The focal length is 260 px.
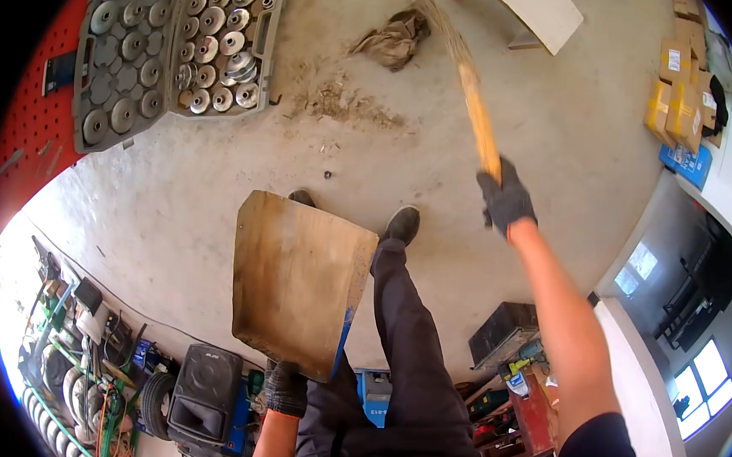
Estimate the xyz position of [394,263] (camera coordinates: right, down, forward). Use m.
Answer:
(0.087, 0.108, 0.791)

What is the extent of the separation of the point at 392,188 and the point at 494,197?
47.8cm

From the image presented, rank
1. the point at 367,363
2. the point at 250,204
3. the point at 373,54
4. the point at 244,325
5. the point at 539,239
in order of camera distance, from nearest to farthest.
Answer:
the point at 539,239 < the point at 250,204 < the point at 244,325 < the point at 373,54 < the point at 367,363

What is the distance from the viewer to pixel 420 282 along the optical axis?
1.036 m

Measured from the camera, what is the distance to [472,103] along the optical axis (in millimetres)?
403

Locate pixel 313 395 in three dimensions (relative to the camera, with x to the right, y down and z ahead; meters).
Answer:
(-0.118, 0.355, 0.466)

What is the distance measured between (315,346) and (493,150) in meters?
0.484

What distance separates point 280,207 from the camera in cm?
43.7

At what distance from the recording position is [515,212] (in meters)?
0.338

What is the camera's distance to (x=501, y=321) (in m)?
1.111

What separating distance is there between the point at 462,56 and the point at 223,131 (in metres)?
0.697

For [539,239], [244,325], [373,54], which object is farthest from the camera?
[373,54]

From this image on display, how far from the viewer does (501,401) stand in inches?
58.83

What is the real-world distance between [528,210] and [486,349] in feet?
3.663

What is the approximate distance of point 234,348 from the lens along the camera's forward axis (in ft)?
4.528

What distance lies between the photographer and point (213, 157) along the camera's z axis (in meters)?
0.735

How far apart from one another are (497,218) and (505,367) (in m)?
1.190

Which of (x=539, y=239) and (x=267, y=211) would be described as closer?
(x=539, y=239)

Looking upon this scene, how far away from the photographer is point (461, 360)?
153.6 cm

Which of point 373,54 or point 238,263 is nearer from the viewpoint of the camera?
point 238,263

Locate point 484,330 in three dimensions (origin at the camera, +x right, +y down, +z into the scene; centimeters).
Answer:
(63.4, 55.2, 122.8)

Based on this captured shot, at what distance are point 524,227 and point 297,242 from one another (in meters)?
0.364

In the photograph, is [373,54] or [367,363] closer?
[373,54]
